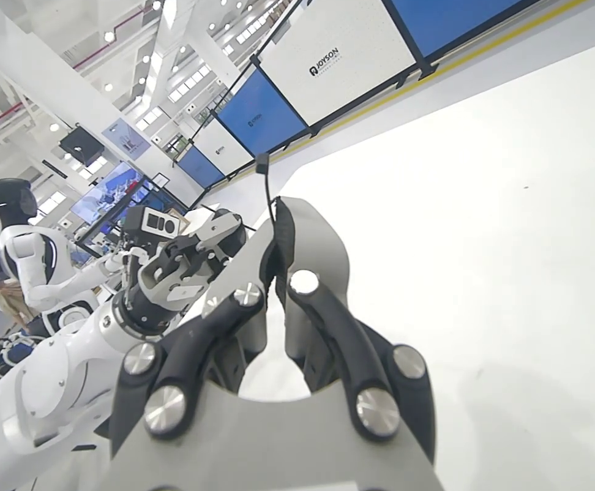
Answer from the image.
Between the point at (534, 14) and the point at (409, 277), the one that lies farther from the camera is the point at (534, 14).
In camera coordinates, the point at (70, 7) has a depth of 435cm.
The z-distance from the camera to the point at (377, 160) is 49cm.
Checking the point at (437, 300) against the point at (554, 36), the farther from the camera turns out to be the point at (554, 36).
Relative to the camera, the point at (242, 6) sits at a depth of 573cm.
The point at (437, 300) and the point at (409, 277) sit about 4cm from each other.
